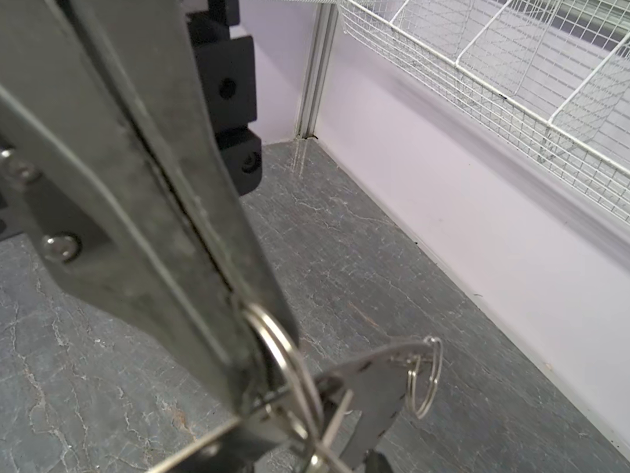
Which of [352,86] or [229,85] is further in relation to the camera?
[352,86]

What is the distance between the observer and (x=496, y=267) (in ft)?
1.98

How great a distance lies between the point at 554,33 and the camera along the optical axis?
1.586 ft

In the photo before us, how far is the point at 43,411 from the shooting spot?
37.6 cm

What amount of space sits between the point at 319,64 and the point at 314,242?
1.297 ft

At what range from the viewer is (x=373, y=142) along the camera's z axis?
0.77 metres

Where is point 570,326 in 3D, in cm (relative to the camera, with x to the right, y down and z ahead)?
(34.5, 11.5, 53.0)

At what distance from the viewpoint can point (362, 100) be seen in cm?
77.7

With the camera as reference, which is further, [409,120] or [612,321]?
[409,120]

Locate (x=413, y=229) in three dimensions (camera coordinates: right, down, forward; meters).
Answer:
(0.179, -0.010, 0.720)

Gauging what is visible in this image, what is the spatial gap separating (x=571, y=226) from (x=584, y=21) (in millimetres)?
222

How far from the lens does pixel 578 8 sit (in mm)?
448

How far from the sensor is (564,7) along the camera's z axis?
1.515 feet

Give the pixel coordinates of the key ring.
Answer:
[302,382]

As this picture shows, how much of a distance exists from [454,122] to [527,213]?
0.17m

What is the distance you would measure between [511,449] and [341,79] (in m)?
0.66

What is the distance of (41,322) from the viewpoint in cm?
44.3

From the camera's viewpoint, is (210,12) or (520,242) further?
(520,242)
